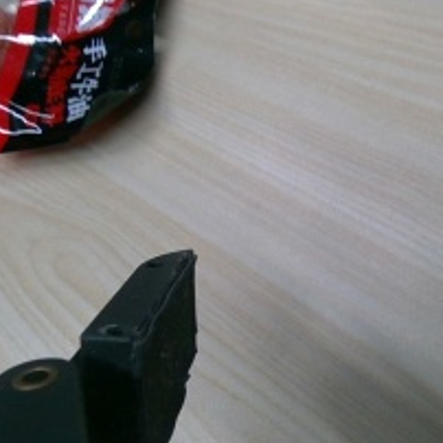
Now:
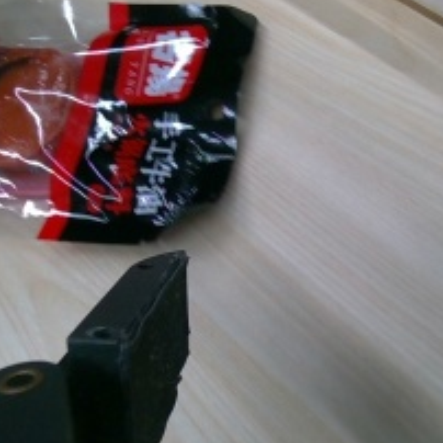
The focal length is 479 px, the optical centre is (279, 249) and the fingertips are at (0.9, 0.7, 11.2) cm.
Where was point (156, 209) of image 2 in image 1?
[84, 113]
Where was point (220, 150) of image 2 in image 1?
[140, 60]
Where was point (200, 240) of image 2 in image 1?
[126, 137]
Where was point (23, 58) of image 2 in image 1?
out of view
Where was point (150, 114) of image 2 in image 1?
[80, 44]
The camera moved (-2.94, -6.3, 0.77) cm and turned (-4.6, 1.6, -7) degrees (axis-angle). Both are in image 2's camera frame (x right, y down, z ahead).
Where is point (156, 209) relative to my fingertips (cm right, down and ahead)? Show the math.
Match in image 1: (84, 113)
Lens distortion: small
With the camera's turn undone = (84, 113) rotated by (4.6, -1.6, 7) degrees = (84, 44)
Shift in y = 44 − 209 = -165 px
Pixels from centre = 44 − 249 = -205 px
Depth = (focal length × move down − pixels from centre × move ahead) ÷ shift = (479 × (-6.3) − (-205) × 0.77) ÷ (-165) = (-3017.7 − (-157.85)) ÷ (-165) = -2859.85 ÷ (-165) = 17.3 cm
Right of the camera = (x − centre x) × depth ÷ focal length = (156 − 279) × 17.3 ÷ 479 = -4.4 cm
Down from the camera = (y − centre y) × depth ÷ focal length = (209 − 249) × 17.3 ÷ 479 = -1.4 cm
Offset = (right, down, depth) − fingertips = (-4.4, -1.4, 17.3) − (0.9, 0.7, 11.2) = (-5.3, -2.1, 6.1) cm
Between the fingers? no
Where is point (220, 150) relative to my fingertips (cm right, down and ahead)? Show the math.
Match in image 1: (140, 60)
Lens distortion: small
With the camera's turn undone = (140, 60) rotated by (4.6, -1.6, 7) degrees = (148, -5)
Shift in y = -5 − 150 = -155 px
Pixels from centre = -5 − 249 = -254 px
Depth = (focal length × move down − pixels from centre × move ahead) ÷ shift = (479 × (-6.3) − (-254) × 0.77) ÷ (-155) = (-3017.7 − (-195.58)) ÷ (-155) = -2822.12 ÷ (-155) = 18.2 cm
Right of the camera = (x − centre x) × depth ÷ focal length = (220 − 279) × 18.2 ÷ 479 = -2.2 cm
Down from the camera = (y − centre y) × depth ÷ focal length = (150 − 249) × 18.2 ÷ 479 = -3.8 cm
Offset = (right, down, depth) − fingertips = (-2.2, -3.8, 18.2) − (0.9, 0.7, 11.2) = (-3.1, -4.5, 7.0) cm
Between the fingers? no
